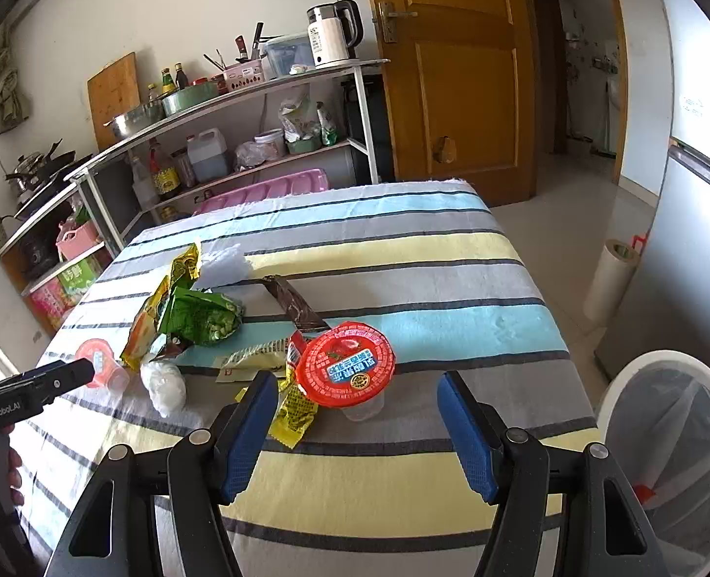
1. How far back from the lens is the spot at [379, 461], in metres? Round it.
0.13 metres
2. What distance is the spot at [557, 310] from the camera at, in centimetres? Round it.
81 centimetres
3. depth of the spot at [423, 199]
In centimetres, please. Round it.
36 centimetres
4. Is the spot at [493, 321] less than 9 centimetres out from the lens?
no
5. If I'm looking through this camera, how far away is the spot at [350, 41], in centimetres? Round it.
70 centimetres
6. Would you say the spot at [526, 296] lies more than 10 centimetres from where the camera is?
yes
